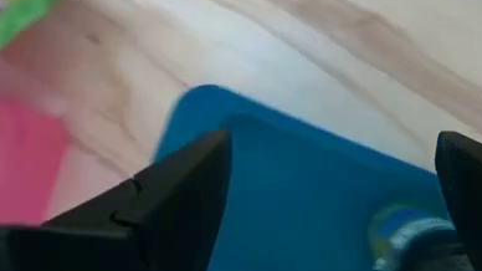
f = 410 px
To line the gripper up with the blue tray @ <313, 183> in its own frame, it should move 0.1 centimetres to the left and 9.9 centimetres down.
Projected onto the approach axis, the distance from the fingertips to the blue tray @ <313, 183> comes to 12.4 centimetres.
